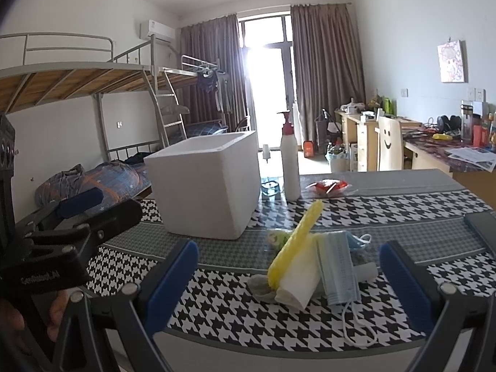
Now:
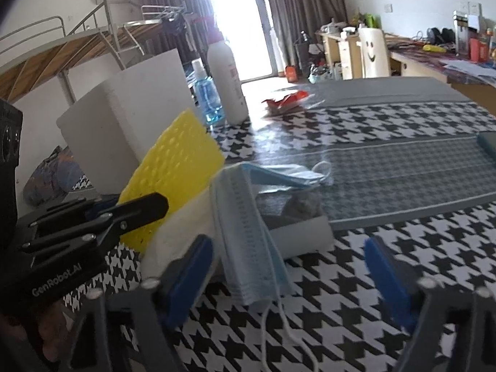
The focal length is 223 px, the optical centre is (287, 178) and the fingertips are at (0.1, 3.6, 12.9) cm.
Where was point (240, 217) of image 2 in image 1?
[339, 257]
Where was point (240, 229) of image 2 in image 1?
[338, 263]
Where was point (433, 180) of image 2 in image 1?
[430, 246]
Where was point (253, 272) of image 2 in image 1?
[342, 286]
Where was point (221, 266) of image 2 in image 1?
[321, 284]
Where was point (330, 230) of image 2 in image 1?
[376, 270]
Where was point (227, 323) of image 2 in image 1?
[319, 320]
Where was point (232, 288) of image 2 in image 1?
[330, 295]
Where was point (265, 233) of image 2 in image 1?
[352, 266]
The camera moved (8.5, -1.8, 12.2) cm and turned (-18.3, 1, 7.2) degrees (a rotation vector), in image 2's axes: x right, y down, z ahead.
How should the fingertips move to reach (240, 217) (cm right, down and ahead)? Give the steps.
Same point in image 1: (339, 257)
Lens distortion: too large to triangulate
Depth by eye ≈ 11.6 cm
Right of the camera = (x − centre x) × depth ÷ focal length = (240 − 287) × 11.6 ÷ 223 = -2.4 cm
Down from the camera = (y − centre y) × depth ÷ focal length = (217 − 178) × 11.6 ÷ 223 = 2.0 cm
Offset = (right, down, depth) − fingertips = (-2.4, 2.0, 11.6) − (0.1, 3.6, 12.9) = (-2.5, -1.6, -1.3) cm
Between the fingers? no
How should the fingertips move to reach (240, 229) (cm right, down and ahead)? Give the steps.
Same point in image 1: (338, 263)
Lens distortion: too large to triangulate
Depth by eye ≈ 11.5 cm
Right of the camera ≈ -2.5 cm
Down from the camera ≈ 2.8 cm
Offset = (right, down, depth) − fingertips = (-2.5, 2.8, 11.5) − (0.1, 3.6, 12.9) = (-2.6, -0.8, -1.4) cm
Between the fingers? maybe
